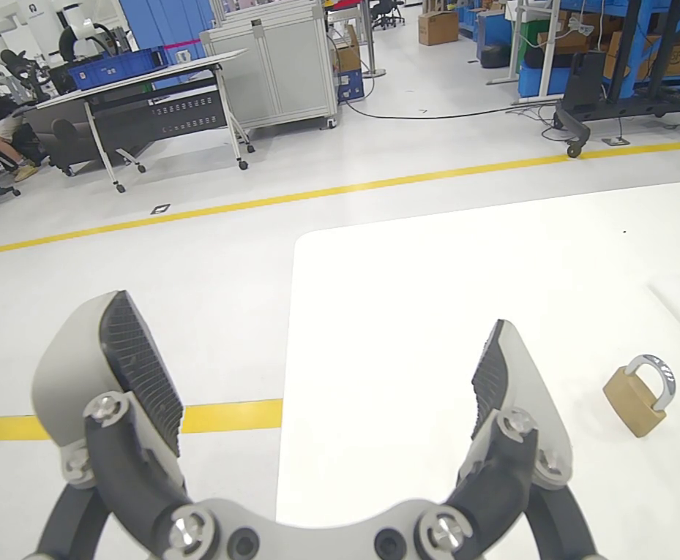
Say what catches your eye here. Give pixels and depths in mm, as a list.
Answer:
- padlock (637,398): 250 mm

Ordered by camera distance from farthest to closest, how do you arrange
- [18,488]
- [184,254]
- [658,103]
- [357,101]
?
[357,101] > [658,103] > [184,254] > [18,488]

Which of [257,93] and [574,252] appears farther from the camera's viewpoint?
[257,93]

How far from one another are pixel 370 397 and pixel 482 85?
387.5 cm

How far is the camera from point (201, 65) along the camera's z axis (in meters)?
2.35

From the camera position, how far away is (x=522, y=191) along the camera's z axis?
1.87 metres

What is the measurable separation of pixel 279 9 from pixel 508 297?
3039mm

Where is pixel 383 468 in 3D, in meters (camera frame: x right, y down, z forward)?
(0.035, 0.147, 0.263)

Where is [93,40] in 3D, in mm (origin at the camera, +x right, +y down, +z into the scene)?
(-2154, -2106, 2939)

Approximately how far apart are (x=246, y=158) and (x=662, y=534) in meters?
3.00

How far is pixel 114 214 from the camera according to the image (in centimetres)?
243.8

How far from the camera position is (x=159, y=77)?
2316mm

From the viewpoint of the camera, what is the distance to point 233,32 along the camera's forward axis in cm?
263.7

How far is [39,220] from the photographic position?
2.61 metres

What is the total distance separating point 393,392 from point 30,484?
1422mm

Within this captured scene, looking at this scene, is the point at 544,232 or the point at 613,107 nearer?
the point at 544,232

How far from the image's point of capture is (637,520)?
0.22 m

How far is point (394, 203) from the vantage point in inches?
77.75
